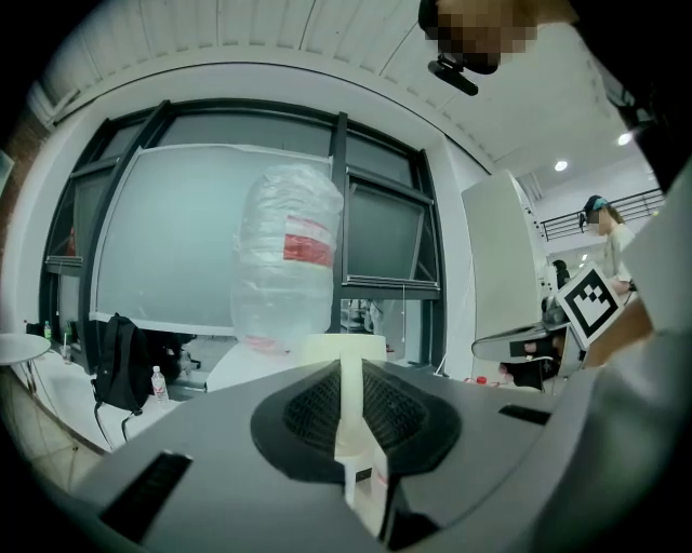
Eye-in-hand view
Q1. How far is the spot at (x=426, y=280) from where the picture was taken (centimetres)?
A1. 131.5 centimetres

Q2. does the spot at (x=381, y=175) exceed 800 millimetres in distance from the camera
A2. yep

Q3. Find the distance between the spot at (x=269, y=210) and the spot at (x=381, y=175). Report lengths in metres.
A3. 1.112 metres

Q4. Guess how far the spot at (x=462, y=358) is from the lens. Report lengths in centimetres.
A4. 96.6 centimetres

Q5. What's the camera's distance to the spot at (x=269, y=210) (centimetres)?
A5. 30.7 centimetres

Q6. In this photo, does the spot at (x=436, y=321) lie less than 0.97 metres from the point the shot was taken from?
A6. nope

